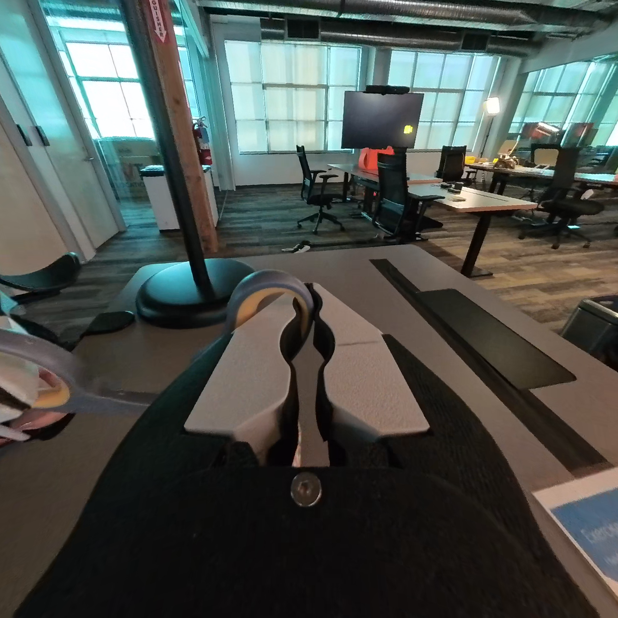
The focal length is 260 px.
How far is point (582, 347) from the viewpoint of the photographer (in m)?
1.413

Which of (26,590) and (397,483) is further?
(26,590)

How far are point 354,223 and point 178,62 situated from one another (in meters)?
2.657

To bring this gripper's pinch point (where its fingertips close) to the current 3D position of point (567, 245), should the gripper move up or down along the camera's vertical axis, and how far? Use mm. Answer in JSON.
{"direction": "up", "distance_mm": 766}

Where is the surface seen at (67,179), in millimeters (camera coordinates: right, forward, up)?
(-2500, 2687, 1339)

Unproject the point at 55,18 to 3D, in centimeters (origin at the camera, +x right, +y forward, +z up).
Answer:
(-282.5, 288.9, 323.4)

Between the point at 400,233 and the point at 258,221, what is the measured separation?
7.923 ft

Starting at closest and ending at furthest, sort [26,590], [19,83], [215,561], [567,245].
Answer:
[215,561] → [26,590] → [19,83] → [567,245]

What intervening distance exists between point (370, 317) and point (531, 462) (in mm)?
271

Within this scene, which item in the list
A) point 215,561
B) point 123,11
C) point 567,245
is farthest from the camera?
point 567,245

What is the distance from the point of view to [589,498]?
23.2 cm

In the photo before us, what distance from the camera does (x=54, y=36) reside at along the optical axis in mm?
2695

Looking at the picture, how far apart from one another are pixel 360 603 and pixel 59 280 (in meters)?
0.557

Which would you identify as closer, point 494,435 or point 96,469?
point 96,469

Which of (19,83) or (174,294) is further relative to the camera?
(19,83)

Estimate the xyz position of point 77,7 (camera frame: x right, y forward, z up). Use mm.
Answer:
(-2772, 3108, 3613)

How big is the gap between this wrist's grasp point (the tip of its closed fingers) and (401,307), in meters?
0.384

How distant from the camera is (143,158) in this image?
15.952 feet

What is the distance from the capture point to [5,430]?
0.130m

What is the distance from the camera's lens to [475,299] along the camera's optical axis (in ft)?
1.696

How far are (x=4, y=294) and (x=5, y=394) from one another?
94 millimetres

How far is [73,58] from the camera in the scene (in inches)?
142.16

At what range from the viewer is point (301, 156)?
3217 millimetres

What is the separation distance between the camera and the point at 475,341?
0.410 metres

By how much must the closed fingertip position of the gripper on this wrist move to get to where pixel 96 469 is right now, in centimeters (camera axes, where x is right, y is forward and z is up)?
(-20.7, 10.0, -17.0)

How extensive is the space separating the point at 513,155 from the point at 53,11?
6.562 meters

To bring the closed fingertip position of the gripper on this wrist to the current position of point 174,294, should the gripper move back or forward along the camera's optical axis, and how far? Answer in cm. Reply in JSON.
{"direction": "forward", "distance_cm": 31.8}
